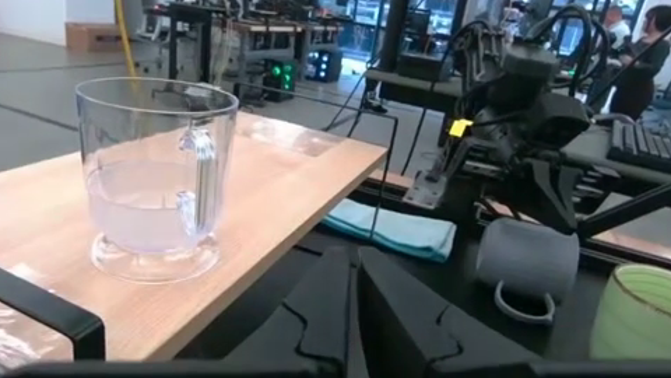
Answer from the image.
Prompt: Is the light-wood shelf at pixel [281, 195] less than 80 centimetres out from the lens?
Response: Yes

Prompt: From the camera, how far is the surface at [28, 340]? Measure in cm. Number only.
Response: 16.7

Prompt: Which has more distance from the camera: the grey-blue mug at pixel [530, 261] or the surface at [369, 333]?
Response: grey-blue mug at pixel [530, 261]

